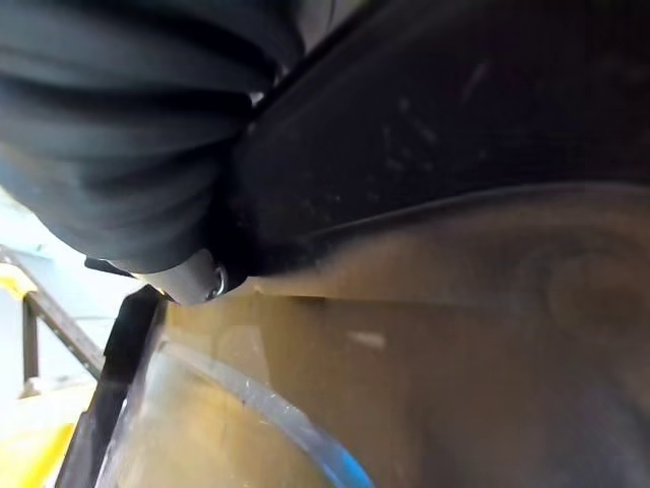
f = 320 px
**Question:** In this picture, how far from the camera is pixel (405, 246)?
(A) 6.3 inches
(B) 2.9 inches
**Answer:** B

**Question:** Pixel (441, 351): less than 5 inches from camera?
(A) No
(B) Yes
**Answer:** B

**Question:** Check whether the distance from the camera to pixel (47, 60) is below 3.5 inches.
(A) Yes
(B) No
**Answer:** A

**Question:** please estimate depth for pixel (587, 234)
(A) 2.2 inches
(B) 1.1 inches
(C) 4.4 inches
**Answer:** A

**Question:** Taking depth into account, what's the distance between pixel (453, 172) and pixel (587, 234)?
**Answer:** 1.0 inches.

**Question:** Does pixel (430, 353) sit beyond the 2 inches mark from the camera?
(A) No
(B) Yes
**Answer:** B

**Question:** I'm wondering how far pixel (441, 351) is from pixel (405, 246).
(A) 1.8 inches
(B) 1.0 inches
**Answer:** B

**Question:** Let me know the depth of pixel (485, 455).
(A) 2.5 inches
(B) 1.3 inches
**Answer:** A

